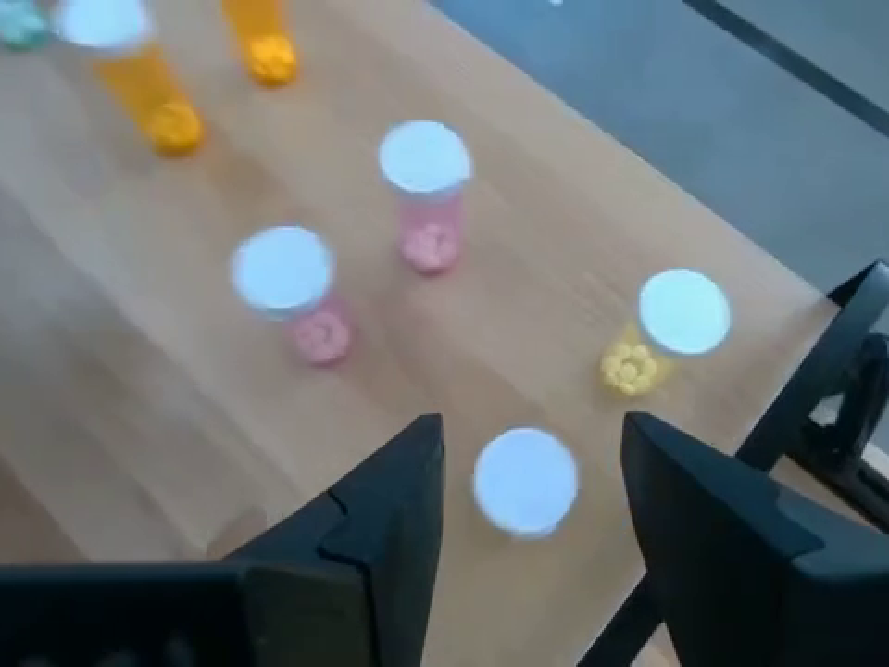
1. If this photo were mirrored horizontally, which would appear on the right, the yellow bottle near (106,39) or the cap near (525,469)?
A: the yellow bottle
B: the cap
A
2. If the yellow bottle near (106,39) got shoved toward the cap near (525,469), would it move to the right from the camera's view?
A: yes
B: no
A
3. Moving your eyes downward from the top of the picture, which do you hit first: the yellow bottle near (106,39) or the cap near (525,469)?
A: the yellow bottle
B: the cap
A
